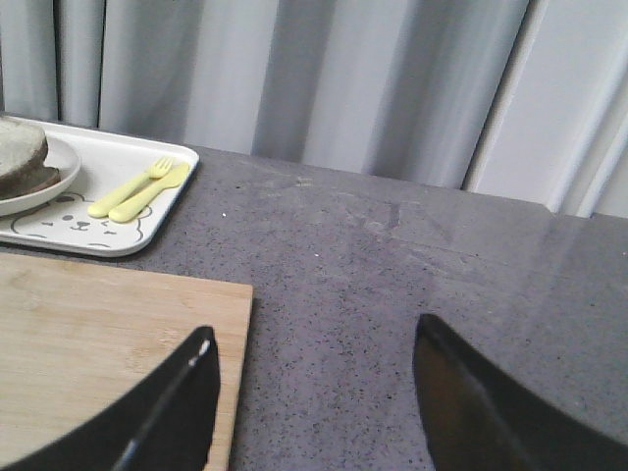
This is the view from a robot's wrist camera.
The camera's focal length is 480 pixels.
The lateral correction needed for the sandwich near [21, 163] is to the left.
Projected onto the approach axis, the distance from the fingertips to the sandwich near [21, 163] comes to thirty-four centimetres.
